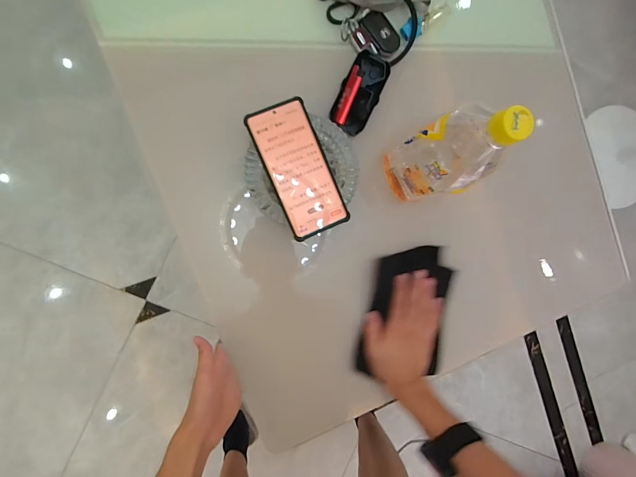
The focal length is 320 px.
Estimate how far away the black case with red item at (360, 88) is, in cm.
43.0
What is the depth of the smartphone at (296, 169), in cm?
40.0
